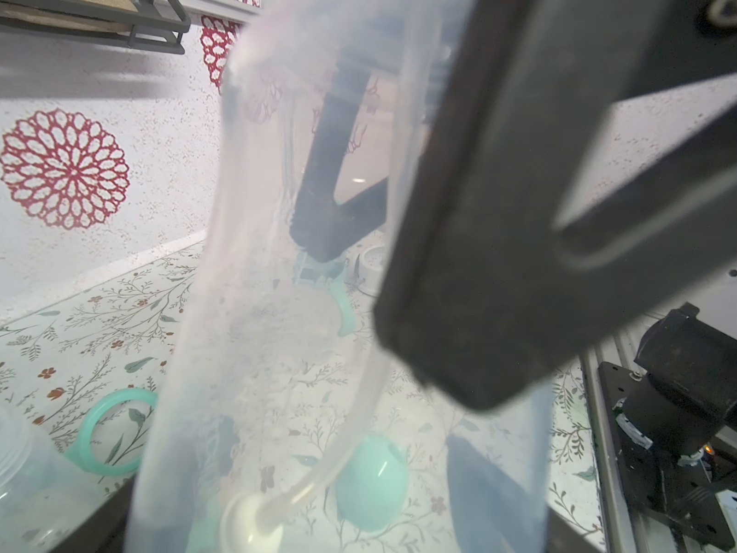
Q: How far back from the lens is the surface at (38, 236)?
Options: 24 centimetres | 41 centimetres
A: 41 centimetres
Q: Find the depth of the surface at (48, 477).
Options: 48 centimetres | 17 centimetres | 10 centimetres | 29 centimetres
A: 17 centimetres
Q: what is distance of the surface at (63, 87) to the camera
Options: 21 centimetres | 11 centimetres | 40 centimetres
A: 40 centimetres
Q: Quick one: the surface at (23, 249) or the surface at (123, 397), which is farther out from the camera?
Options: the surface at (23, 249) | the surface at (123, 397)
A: the surface at (23, 249)
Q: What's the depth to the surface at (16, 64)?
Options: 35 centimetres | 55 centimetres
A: 35 centimetres
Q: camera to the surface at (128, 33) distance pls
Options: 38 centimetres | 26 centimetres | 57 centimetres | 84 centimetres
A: 38 centimetres
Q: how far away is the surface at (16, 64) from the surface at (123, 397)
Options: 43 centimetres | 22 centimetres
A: 43 centimetres
